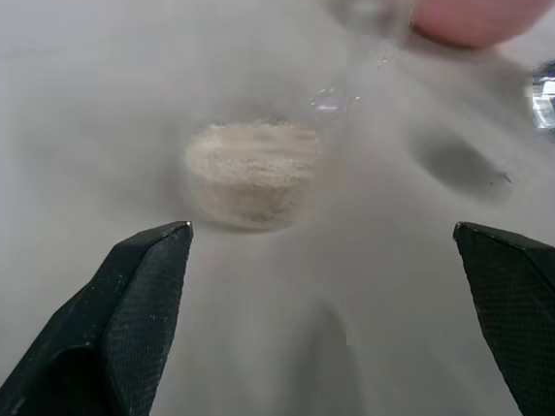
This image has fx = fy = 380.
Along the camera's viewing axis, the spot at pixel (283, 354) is 12.1 centimeters out.
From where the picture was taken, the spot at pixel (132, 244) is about 7.6 centimeters away.
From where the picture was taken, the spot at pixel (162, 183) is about 16.1 centimeters away.
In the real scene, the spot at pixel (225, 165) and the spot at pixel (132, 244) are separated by 9.7 centimeters, point to point.
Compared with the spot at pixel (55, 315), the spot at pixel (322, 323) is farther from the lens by 6.7 centimeters.
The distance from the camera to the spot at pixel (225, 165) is 16.9 centimeters.
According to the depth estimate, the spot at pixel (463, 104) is 23.5 centimeters from the camera.
